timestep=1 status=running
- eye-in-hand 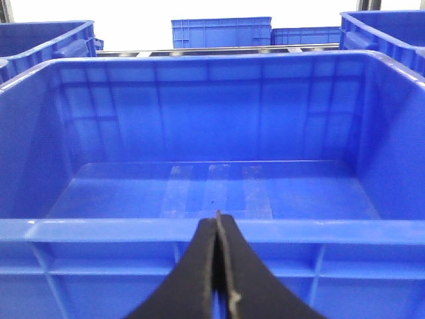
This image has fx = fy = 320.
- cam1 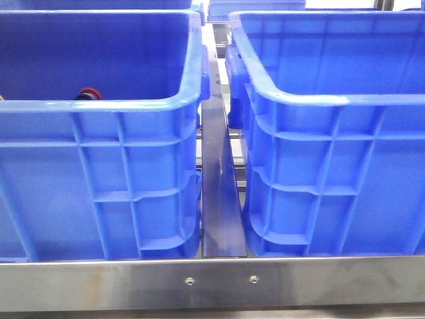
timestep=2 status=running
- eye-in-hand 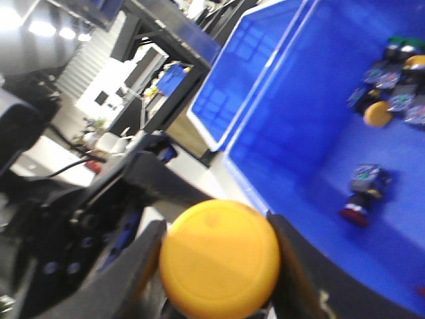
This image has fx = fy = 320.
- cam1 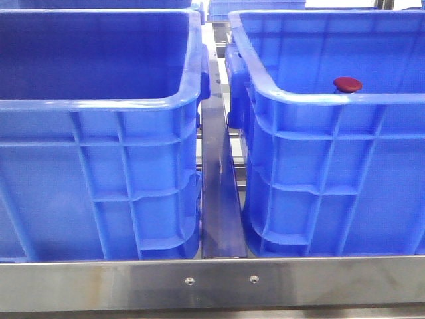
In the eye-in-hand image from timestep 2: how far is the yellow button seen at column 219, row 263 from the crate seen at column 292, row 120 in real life 0.469 meters
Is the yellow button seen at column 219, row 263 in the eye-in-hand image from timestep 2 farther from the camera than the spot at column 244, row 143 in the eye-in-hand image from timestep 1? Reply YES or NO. NO
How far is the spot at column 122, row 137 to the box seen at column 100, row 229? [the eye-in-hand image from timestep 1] 0.326 meters
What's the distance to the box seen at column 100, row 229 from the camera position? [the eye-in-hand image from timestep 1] 0.151 meters
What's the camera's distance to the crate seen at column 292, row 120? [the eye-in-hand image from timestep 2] 0.537 meters
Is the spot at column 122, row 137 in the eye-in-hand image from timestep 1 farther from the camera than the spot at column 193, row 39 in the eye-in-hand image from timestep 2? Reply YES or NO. NO
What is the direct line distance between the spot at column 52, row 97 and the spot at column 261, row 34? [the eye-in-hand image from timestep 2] 0.792 meters
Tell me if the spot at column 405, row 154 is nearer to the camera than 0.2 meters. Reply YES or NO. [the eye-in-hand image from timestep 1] NO
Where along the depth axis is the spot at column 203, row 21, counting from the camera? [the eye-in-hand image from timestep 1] 1.221 meters
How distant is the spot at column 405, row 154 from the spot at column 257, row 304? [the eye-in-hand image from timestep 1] 0.317 meters
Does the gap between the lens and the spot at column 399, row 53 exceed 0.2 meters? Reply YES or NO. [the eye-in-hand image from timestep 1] YES
